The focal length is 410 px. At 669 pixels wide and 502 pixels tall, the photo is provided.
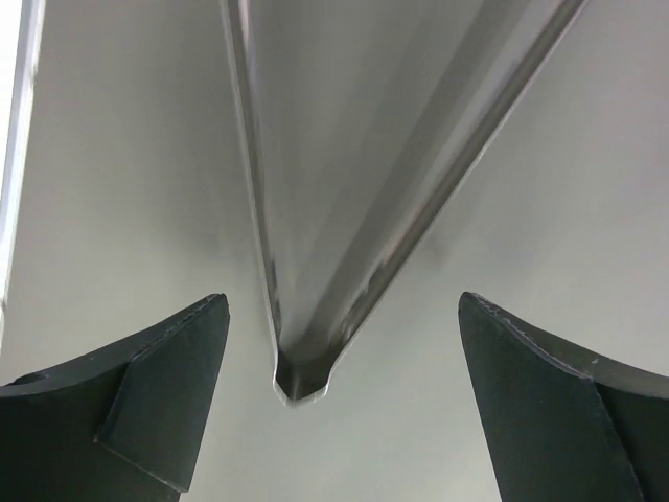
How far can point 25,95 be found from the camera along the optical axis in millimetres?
142

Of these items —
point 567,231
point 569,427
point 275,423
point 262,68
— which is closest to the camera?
point 569,427

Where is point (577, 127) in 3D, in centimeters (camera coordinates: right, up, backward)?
(8.2, 4.3, -13.9)

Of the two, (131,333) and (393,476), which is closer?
(131,333)

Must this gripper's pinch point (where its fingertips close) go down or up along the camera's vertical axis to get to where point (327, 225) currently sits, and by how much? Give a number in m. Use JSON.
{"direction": "up", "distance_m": 0.029}

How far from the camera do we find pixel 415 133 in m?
0.142

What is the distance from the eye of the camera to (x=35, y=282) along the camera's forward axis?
0.582 feet

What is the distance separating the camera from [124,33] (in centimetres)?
13.2

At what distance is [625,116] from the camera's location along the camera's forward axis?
0.448ft

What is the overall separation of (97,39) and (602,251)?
7.78 inches

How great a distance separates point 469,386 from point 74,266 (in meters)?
0.184

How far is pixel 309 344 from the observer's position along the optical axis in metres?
0.185

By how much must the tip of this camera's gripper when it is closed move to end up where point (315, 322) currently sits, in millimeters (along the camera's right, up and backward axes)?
(-12, -12, -30)

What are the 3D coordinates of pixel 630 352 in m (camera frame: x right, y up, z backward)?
(0.129, -0.045, -0.179)

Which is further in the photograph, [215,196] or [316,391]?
[316,391]

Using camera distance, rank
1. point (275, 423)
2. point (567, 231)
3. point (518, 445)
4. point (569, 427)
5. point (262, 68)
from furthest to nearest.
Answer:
point (275, 423) → point (567, 231) → point (262, 68) → point (518, 445) → point (569, 427)

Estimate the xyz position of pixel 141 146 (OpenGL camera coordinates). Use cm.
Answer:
(-7.3, 3.8, -14.8)

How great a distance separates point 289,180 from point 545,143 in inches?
3.62

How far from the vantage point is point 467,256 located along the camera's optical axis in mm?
162

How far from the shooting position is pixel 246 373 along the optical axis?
0.194 meters

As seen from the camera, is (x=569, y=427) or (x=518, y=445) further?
(x=518, y=445)

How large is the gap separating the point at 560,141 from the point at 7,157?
203 mm

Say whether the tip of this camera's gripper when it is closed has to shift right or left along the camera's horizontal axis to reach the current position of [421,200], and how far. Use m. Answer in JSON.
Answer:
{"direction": "right", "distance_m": 0.030}

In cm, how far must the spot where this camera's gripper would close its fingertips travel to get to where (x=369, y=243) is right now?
2.8

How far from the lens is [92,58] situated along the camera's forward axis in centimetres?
13.6

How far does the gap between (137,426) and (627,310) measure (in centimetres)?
18.4

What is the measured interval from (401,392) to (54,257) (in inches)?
6.52
